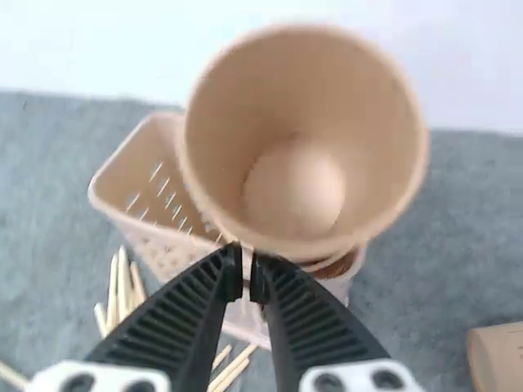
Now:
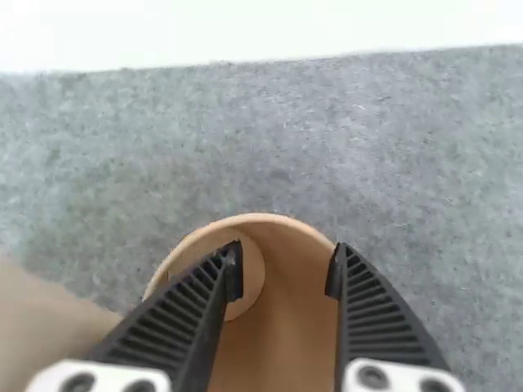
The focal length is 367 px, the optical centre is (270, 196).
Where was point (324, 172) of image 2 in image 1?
[441, 204]
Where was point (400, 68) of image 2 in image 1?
[503, 146]
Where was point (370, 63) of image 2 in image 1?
[481, 139]
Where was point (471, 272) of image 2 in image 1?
out of view
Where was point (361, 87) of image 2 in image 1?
[473, 154]
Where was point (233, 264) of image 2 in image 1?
on the gripper
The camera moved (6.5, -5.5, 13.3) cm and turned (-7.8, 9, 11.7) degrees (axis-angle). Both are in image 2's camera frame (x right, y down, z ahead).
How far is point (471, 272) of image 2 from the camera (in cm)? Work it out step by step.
Same point in image 1: out of view, so can't triangulate
Depth by eye ≈ 21.0 cm
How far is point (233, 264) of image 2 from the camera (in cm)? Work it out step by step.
Same point in image 1: it moves with the camera, so can't triangulate
Depth by eye ≈ 12.1 cm
